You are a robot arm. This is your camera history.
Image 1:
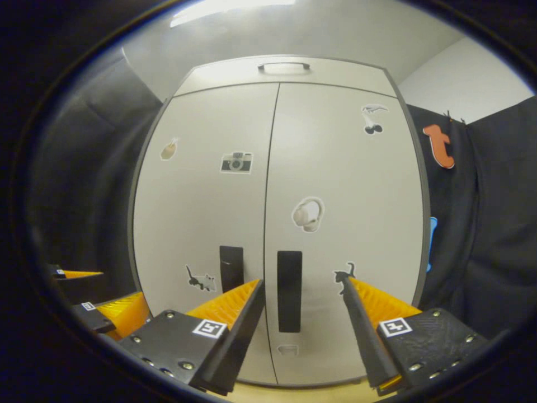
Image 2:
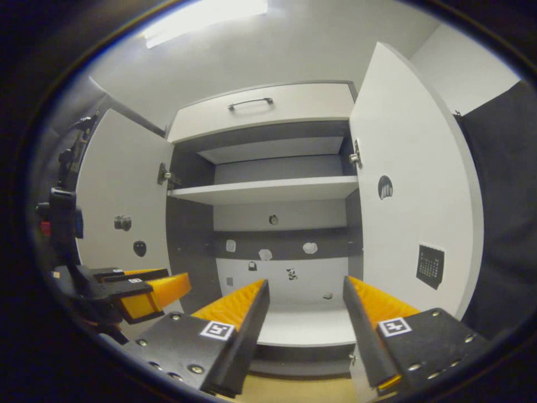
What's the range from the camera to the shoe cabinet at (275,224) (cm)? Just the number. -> 63
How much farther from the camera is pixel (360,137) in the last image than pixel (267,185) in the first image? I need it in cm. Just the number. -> 5
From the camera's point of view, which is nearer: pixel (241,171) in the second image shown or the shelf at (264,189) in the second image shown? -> shelf at (264,189) in the second image shown
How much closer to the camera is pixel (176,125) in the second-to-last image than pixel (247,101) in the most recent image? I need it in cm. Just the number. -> 10
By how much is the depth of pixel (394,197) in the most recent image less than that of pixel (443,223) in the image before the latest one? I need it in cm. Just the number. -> 32
